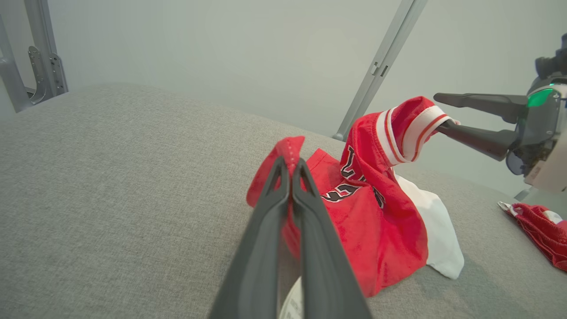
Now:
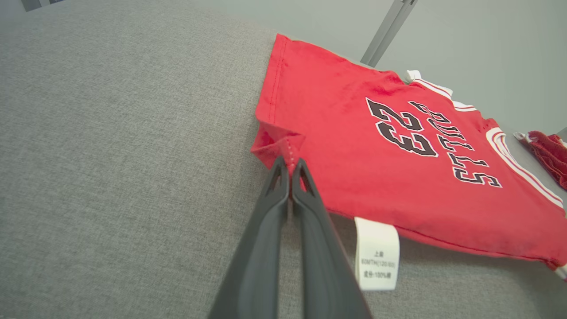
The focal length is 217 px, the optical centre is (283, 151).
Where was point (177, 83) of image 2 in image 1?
[130, 222]
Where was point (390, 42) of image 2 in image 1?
[366, 109]
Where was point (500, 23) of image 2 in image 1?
[466, 87]
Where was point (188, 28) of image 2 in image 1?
[155, 136]
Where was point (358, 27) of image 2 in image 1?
[334, 97]
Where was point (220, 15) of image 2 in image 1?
[194, 112]
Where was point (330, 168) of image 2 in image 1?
out of view
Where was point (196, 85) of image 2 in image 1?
[151, 221]
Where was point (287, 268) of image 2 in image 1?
out of view
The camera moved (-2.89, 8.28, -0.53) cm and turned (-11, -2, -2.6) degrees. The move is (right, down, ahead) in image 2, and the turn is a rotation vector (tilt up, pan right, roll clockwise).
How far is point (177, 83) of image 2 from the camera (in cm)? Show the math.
Match in image 1: (130, 222)
Lens distortion: small
Without the rotation = (130, 222) rotated by (11, 2, 2.6) degrees = (145, 171)
Parallax in y = 171 - 83 = 88 px
Pixels from centre = 171 - 151 = 20 px
Depth = (focal length · move down - pixels from centre · move ahead) / parallax = (217 · 8.28 - 20 · (-0.53)) / 88 = (1796.76 - (-10.6)) / 88 = 1807.36 / 88 = 20.5 cm
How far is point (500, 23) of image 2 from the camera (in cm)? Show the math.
Match in image 1: (466, 87)
Lens distortion: too large to triangulate
Estimated depth ≈ 60.9 cm
